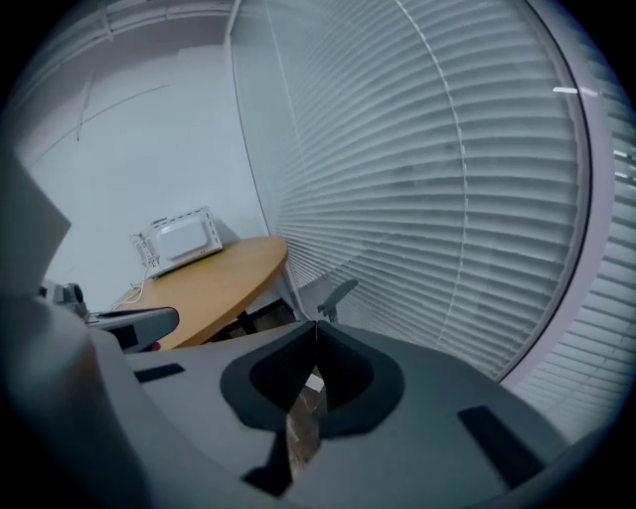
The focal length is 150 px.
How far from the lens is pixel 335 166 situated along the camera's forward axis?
1.016ft

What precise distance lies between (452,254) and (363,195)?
7.50 inches

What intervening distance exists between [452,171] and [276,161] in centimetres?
56.2

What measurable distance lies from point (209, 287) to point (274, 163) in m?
0.501

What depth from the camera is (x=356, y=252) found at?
1.176 feet

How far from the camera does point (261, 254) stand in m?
0.542

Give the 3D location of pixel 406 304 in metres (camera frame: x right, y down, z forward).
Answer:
(0.177, 0.113, 0.281)

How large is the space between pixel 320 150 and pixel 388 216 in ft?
0.749

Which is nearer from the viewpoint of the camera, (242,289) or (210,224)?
(242,289)

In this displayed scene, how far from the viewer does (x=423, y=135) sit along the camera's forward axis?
154mm

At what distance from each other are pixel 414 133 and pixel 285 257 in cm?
45.1

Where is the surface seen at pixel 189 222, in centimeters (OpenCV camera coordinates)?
(-64.1, -13.7, 57.7)

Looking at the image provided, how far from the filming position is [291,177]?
471mm

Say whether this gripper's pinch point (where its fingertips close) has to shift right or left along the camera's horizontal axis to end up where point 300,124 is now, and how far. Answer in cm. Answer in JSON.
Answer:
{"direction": "left", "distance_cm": 5.3}

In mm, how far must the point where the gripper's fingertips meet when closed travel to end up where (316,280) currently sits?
507

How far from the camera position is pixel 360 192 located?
284 mm

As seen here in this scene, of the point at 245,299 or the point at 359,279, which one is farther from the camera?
the point at 359,279

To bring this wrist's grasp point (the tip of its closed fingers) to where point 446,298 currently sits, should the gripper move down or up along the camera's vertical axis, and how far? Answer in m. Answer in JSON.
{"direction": "down", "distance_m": 0.029}

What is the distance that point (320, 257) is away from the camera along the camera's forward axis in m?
0.513

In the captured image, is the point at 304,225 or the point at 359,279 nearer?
the point at 359,279

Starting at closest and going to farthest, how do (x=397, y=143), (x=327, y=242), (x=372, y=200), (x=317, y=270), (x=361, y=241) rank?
(x=397, y=143) → (x=372, y=200) → (x=361, y=241) → (x=327, y=242) → (x=317, y=270)

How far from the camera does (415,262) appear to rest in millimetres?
240

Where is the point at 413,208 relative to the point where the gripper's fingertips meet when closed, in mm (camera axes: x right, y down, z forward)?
(151, -120, 105)

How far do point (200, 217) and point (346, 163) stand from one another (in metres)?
0.731

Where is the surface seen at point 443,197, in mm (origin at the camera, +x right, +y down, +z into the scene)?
(168, -74, 169)

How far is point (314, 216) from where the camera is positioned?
450 mm

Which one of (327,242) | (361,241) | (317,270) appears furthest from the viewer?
(317,270)
